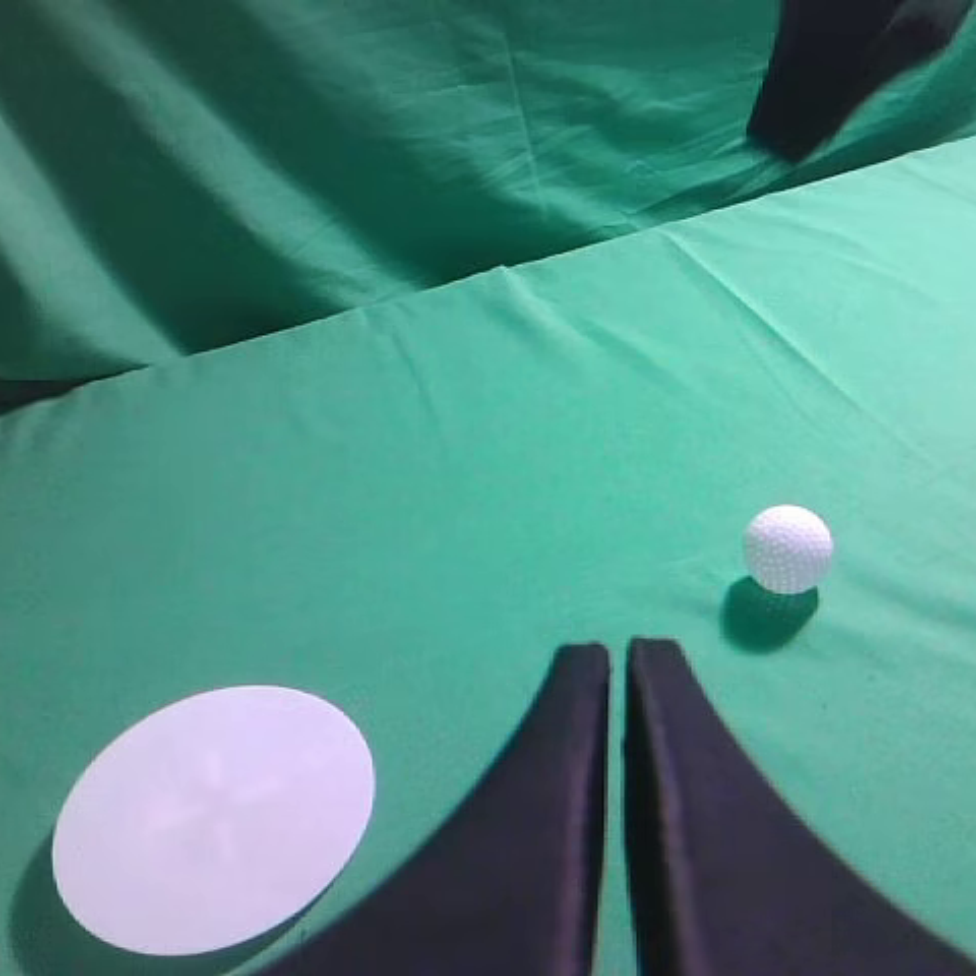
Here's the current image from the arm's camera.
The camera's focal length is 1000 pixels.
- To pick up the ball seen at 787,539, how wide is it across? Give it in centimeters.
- I'd put it at 3.8 cm.
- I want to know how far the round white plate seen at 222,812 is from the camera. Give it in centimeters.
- That's 39.2 cm.
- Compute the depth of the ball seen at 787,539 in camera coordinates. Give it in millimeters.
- It's 434 mm away.
